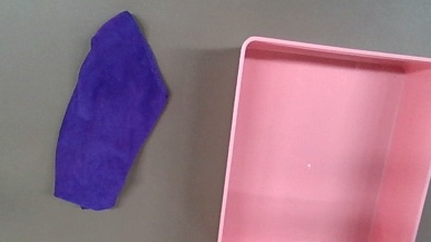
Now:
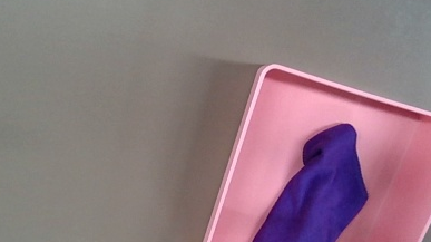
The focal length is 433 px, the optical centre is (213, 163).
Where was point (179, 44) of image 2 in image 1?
[163, 41]
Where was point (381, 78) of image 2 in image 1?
[360, 39]
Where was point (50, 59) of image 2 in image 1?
[45, 77]
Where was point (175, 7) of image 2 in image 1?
[153, 7]
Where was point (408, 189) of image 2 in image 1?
[407, 140]
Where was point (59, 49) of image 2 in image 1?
[52, 66]
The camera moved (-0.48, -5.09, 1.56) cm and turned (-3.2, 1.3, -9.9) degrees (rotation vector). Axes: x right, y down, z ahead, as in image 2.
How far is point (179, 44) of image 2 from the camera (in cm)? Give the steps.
In image 1: (163, 41)
Lens distortion: small
Without the rotation = (163, 41) rotated by (3.2, -1.3, 9.9) degrees = (176, 6)
Parallax in y = 6 - 44 = -38 px
Pixels from centre = 6 - 163 = -157 px
Depth = (focal length · move down - pixels from centre · move ahead) / parallax = (433 · (-5.09) - (-157) · 1.56) / (-38) = (-2203.97 - (-244.92)) / (-38) = -1959.05 / (-38) = 51.6 cm
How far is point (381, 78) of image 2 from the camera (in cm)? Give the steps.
In image 1: (360, 39)
Lens distortion: small
Without the rotation = (360, 39) rotated by (3.2, -1.3, 9.9) degrees = (373, 40)
Parallax in y = 40 - 78 = -38 px
Pixels from centre = 40 - 163 = -123 px
Depth = (focal length · move down - pixels from centre · move ahead) / parallax = (433 · (-5.09) - (-123) · 1.56) / (-38) = (-2203.97 - (-191.88)) / (-38) = -2012.09 / (-38) = 52.9 cm
